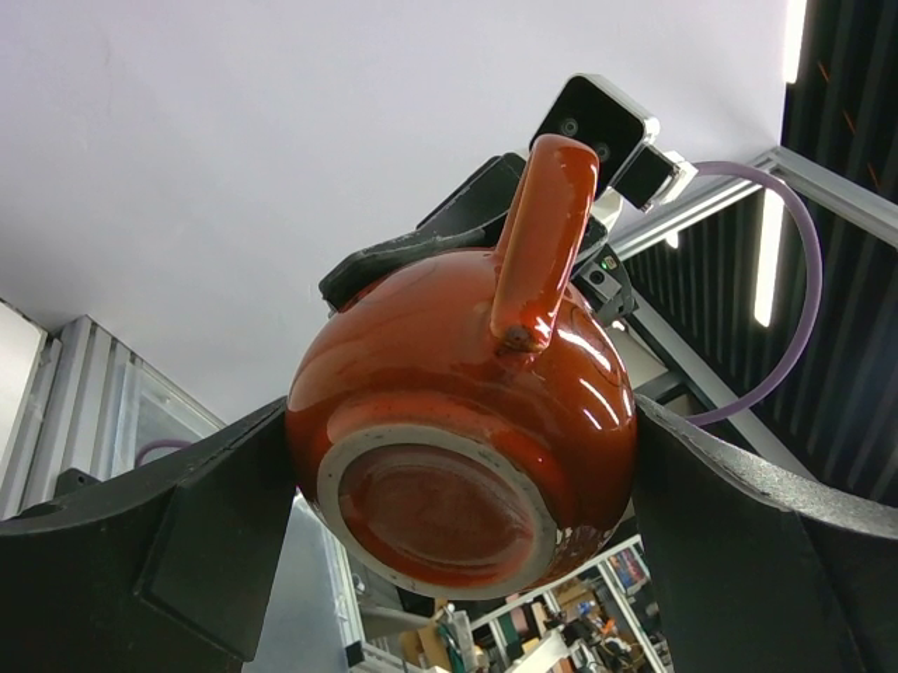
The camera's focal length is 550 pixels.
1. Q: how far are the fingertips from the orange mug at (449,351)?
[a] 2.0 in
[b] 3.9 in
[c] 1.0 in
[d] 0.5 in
a
